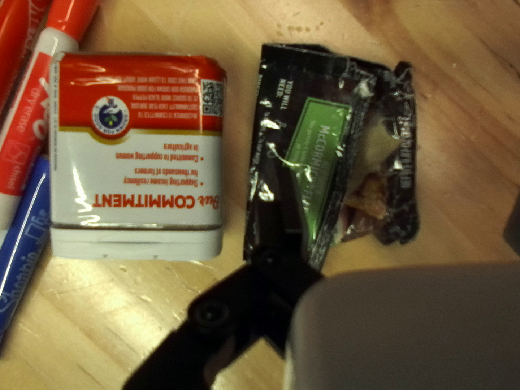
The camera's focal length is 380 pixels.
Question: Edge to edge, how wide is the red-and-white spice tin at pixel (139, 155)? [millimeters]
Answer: 67 millimeters

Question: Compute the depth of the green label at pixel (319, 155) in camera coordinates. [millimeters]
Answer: 174 millimeters

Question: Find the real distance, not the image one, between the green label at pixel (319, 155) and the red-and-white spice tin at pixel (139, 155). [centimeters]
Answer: 7.9 centimeters

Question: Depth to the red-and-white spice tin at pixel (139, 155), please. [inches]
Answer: 5.9 inches

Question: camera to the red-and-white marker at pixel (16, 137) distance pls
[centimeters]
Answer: 16.8 centimeters

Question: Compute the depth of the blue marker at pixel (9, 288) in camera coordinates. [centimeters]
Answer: 18.4 centimeters

